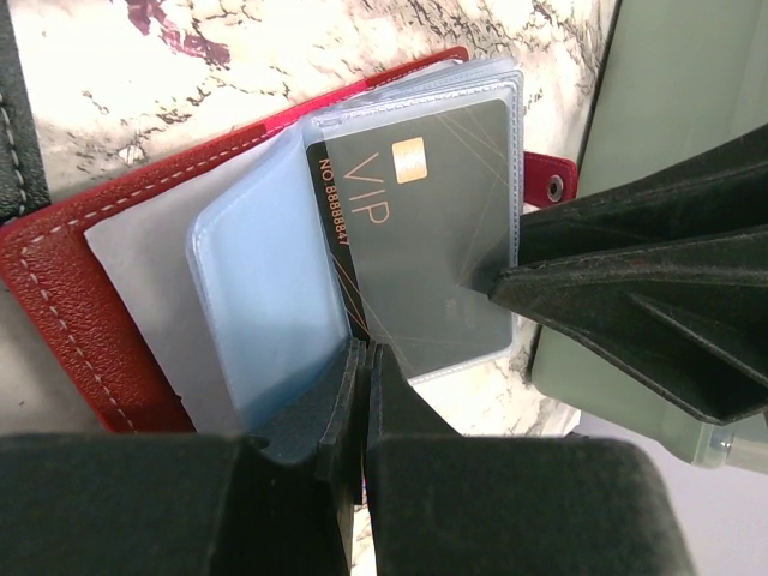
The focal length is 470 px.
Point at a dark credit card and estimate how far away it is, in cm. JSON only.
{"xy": [412, 192], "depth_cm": 12.5}
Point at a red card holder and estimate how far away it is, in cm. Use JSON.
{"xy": [52, 270], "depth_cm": 7.6}
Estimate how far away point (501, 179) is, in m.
0.131
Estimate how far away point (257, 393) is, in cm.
9.8
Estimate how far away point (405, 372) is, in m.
0.157
